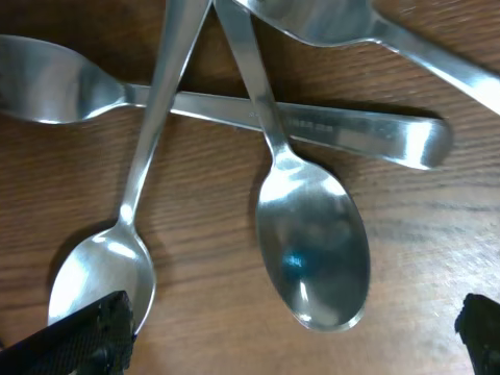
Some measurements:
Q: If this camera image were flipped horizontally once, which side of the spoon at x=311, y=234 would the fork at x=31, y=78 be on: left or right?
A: Right.
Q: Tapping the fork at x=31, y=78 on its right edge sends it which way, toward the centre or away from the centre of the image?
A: Away from the centre.
